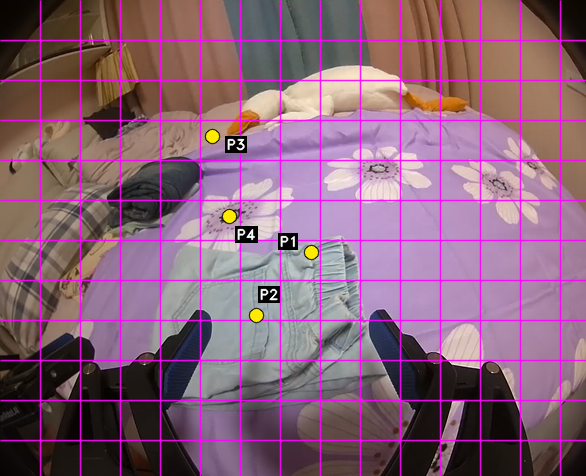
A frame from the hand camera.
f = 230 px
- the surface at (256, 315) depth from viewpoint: 8.7 inches
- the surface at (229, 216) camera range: 16.6 inches
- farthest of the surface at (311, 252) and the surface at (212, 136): the surface at (212, 136)
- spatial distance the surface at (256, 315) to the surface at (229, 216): 10.0 inches
